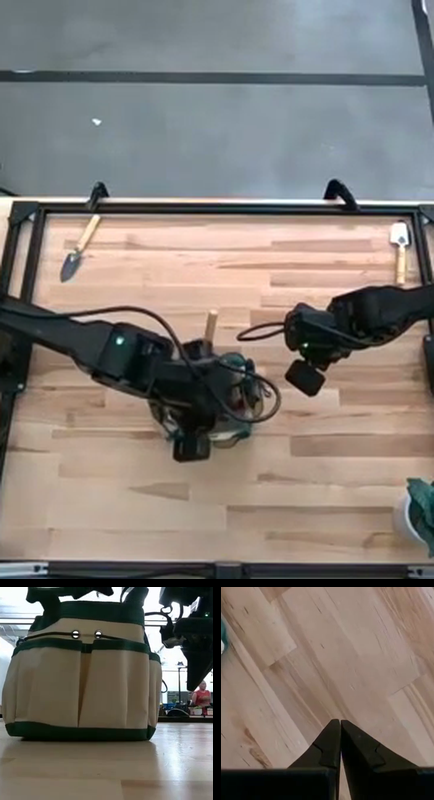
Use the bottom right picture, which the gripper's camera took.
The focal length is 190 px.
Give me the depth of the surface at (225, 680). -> 19.0 centimeters from the camera.
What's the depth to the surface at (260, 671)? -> It's about 18.8 centimeters away.
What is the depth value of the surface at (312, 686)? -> 18.6 centimeters, roughly.
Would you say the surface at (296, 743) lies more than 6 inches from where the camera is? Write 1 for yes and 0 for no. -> 1
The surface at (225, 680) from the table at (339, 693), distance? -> Around 11.5 centimeters, point to point.
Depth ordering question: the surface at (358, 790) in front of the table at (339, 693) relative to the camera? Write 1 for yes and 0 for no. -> 1
